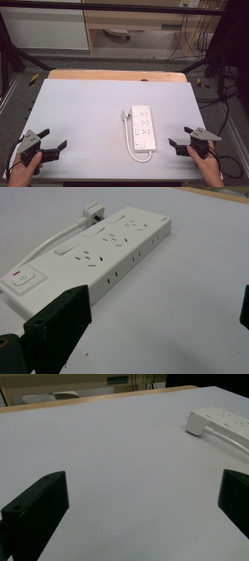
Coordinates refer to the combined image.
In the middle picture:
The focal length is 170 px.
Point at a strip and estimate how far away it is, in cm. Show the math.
Position in the image: (98, 253)
Edges: (19, 305), (170, 221)
Apparent span = sqrt((170 - 19)^2 + (305 - 221)^2) = 173 px
Physical span: about 20.9 cm
Distance from the camera = focal length * physical span / apparent span = 170 * 20.9 / 173 = 20.5 cm
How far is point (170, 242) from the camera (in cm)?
25.0
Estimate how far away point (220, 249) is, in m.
0.24
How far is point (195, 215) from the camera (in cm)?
30.9
